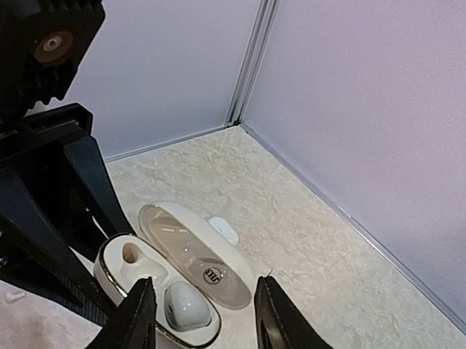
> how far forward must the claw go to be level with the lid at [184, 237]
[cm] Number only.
2.1
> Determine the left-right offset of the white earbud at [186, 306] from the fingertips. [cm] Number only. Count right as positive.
-0.6
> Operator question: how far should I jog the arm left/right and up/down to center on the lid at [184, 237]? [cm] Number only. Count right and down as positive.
(-0.7, -0.6)
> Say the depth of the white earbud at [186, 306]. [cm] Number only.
9.3
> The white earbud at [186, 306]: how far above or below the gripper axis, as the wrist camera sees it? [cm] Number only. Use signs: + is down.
0.5
